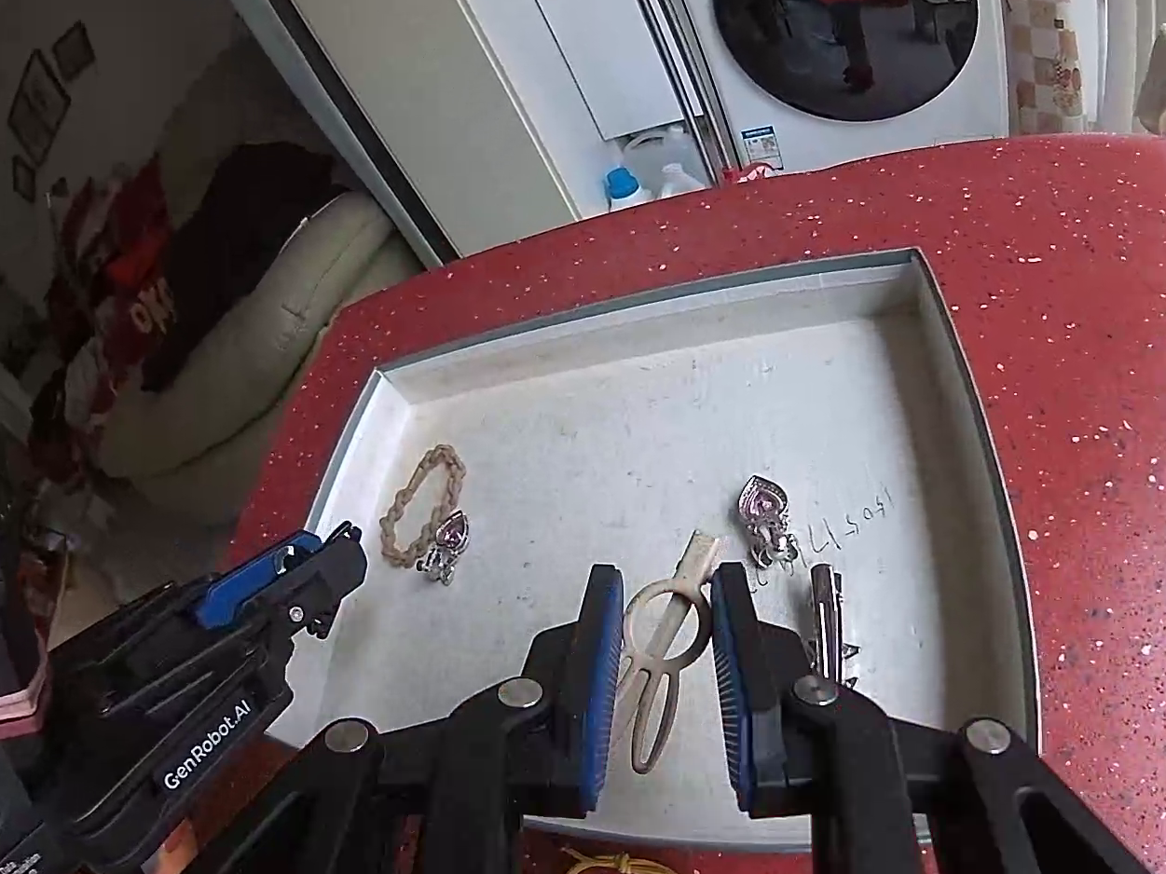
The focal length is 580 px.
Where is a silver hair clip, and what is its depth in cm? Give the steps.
Pixel: (762, 499)
Opposite edges: (756, 475), (776, 561)
Span in pixels = sqrt((776 - 756)^2 + (561 - 475)^2) = 88 px
Physical span: about 3.2 cm
Depth = focal length * physical span / span in pixels = 580 * 3.2 / 88 = 21.1 cm
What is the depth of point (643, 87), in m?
0.999
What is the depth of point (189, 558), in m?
1.152
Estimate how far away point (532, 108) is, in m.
0.799
